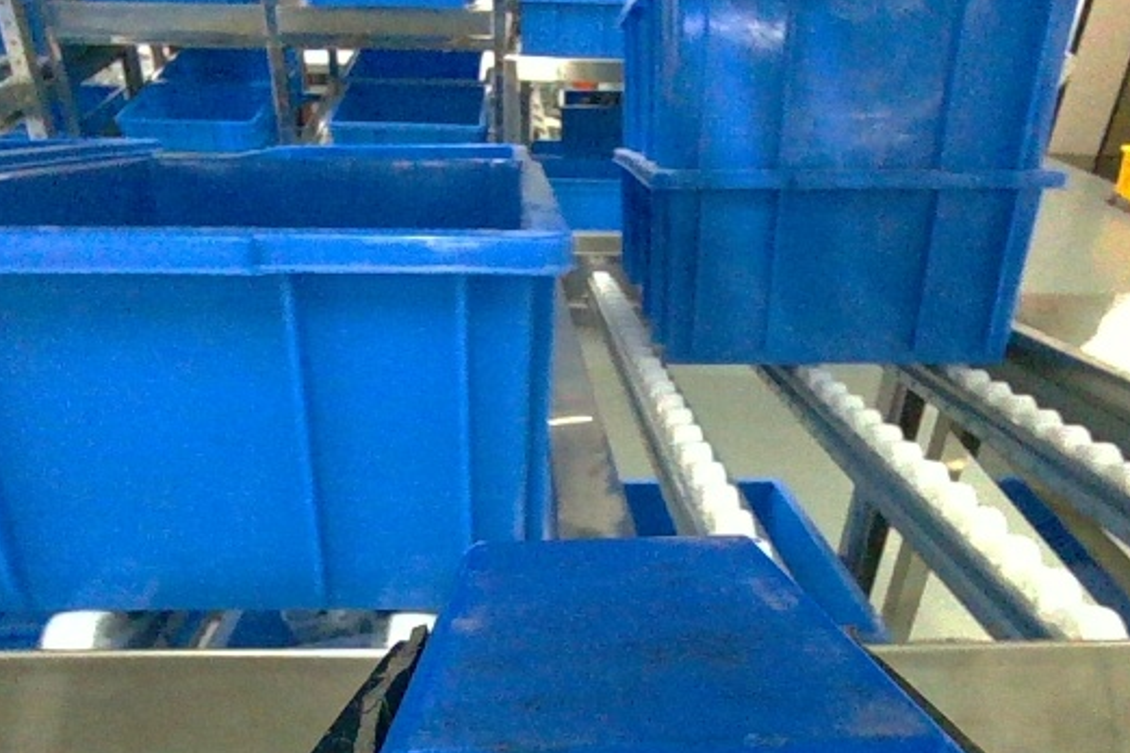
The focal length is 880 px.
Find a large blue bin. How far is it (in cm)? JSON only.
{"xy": [762, 267], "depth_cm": 78.3}
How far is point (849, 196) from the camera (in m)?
0.75
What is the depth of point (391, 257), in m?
0.33
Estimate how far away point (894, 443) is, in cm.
63.3
